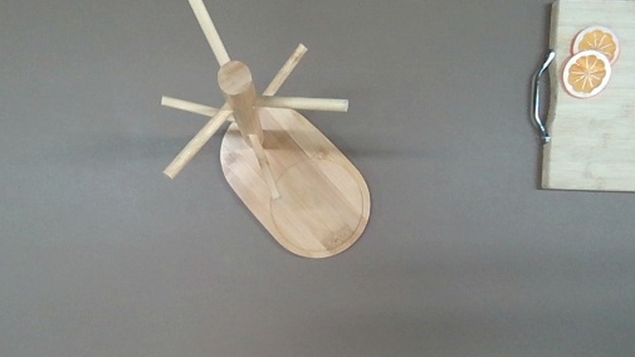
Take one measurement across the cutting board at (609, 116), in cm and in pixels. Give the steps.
Physical size ≈ 23.8 cm
Edge pixels: (608, 190), (611, 0)
Size in the image = sqrt((611 - 608)^2 + (190 - 0)^2) = 190 px
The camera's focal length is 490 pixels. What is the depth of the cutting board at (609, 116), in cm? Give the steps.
Distance from the camera = focal length * physical size / size in the image = 490 * 23.8 / 190 = 61.4 cm
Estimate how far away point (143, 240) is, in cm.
64.1
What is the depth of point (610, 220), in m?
0.643
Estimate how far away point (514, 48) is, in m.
0.627
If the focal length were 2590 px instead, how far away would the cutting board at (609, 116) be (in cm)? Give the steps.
Distance from the camera = focal length * physical size / size in the image = 2590 * 23.8 / 190 = 324.4 cm
